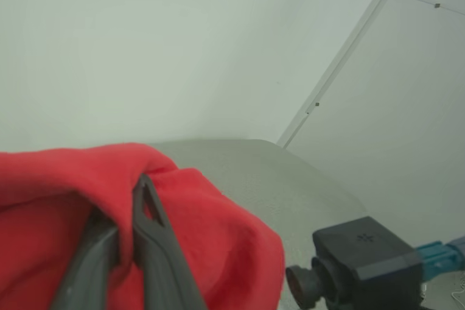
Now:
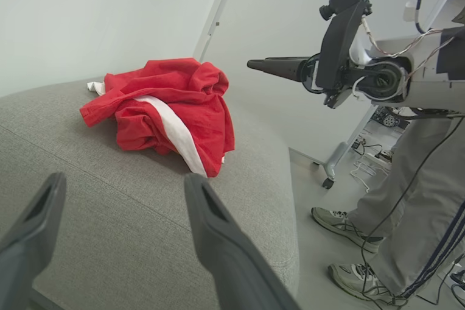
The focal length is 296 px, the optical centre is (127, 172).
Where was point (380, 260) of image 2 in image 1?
out of view
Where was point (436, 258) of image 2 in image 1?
out of view
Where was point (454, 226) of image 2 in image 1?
out of view
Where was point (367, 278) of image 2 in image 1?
out of view
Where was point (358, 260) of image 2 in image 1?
out of view
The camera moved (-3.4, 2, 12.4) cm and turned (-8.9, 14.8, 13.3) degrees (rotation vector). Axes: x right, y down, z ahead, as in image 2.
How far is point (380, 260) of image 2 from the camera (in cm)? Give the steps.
Same point in image 1: out of view, so can't triangulate
Depth by eye ≈ 91.1 cm
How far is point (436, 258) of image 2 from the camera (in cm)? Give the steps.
Same point in image 1: out of view, so can't triangulate
Depth by eye ≈ 76.3 cm
